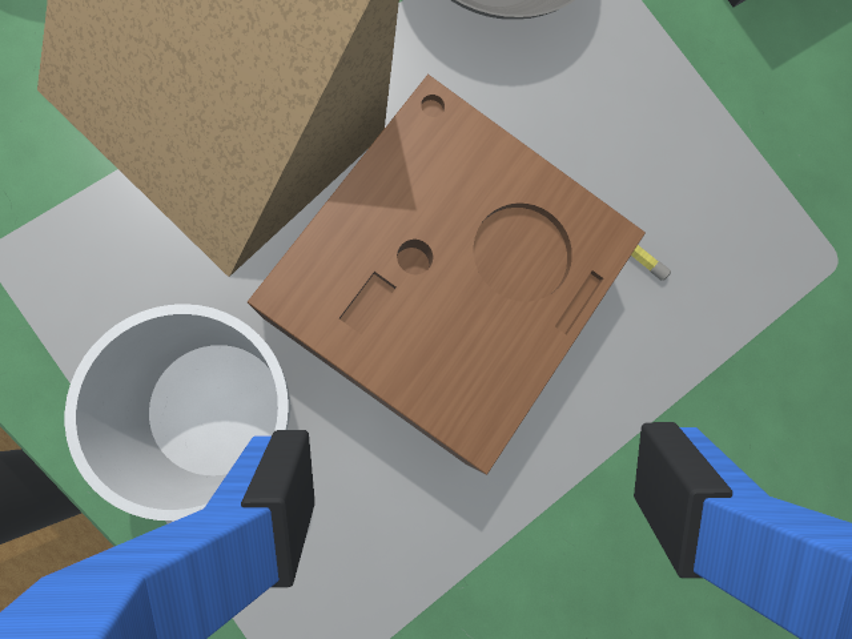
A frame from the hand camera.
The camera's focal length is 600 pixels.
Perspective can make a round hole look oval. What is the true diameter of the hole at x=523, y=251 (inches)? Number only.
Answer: 2
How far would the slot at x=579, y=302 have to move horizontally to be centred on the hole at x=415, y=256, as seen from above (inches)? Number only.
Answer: 3
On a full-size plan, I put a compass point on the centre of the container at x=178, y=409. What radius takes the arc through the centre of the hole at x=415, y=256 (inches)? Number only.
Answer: 5
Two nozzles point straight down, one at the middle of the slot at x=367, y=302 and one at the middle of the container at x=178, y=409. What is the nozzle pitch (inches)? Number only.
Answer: 4
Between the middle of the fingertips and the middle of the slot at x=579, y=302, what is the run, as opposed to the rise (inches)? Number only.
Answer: 4
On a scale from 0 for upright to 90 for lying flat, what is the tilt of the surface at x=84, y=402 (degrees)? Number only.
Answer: 4
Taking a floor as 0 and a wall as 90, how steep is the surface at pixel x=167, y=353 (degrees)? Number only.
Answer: 85
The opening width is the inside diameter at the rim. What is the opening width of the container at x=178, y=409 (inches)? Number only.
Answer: 3
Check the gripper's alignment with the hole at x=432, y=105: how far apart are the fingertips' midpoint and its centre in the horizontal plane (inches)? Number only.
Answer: 7
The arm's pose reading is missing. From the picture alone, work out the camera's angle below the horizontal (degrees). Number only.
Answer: 79
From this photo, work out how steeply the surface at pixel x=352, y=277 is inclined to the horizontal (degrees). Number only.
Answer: 0
